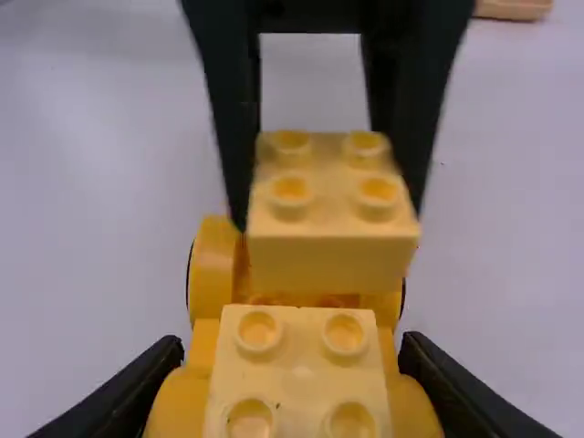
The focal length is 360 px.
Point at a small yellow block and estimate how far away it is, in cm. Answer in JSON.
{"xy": [333, 214], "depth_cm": 7.4}
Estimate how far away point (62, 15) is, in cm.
29.9
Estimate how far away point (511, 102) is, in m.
0.230
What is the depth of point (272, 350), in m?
0.066
